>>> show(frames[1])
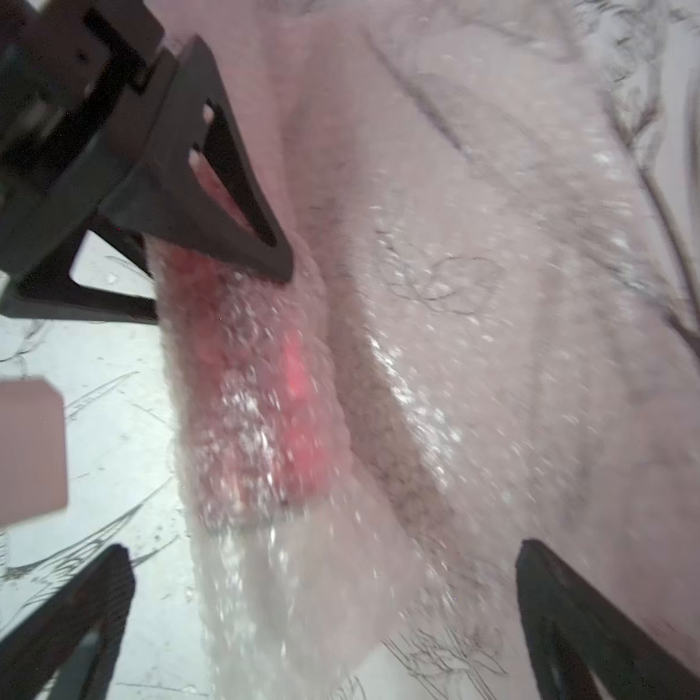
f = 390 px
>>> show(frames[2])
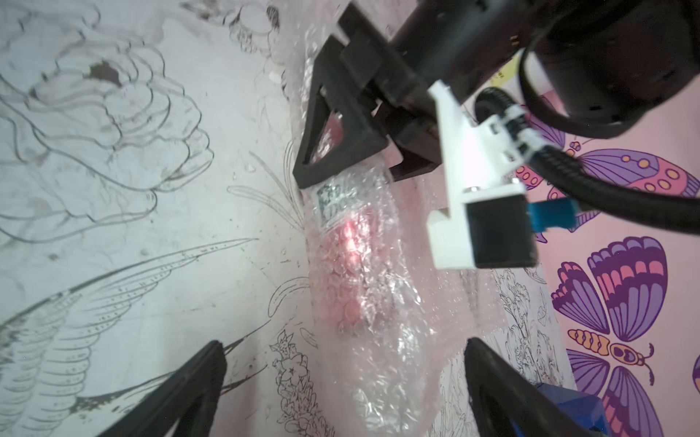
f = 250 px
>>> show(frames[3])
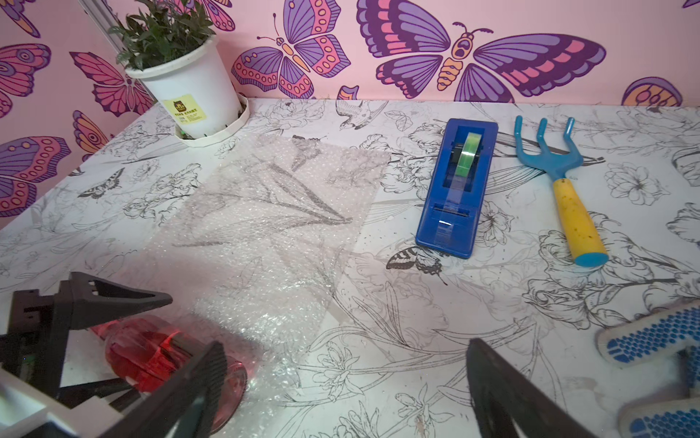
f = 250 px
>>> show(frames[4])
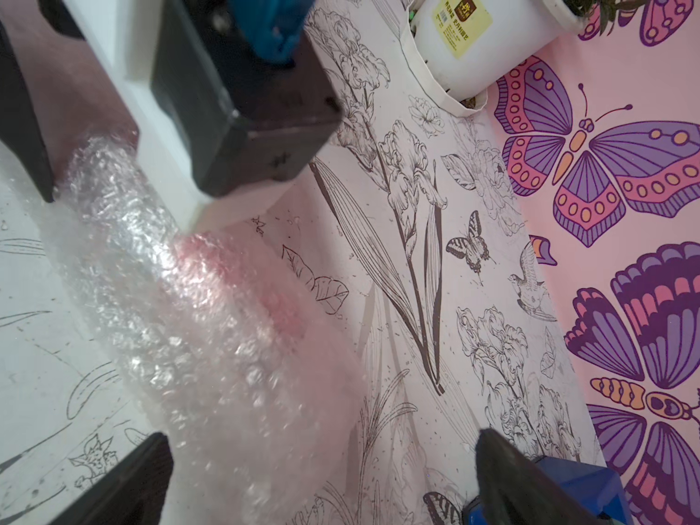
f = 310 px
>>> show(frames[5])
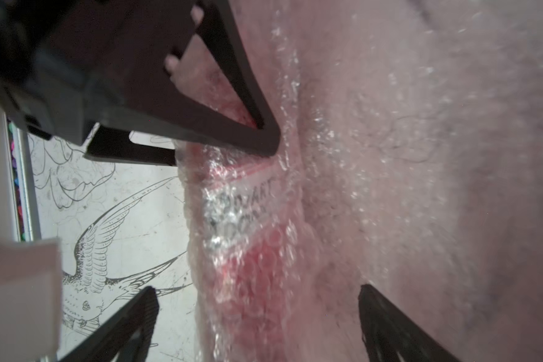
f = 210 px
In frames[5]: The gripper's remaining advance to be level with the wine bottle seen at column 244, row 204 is 2.7 cm.
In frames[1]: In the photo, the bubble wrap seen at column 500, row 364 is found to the right of the gripper.
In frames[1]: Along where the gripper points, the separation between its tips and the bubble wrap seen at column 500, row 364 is 10.5 cm.
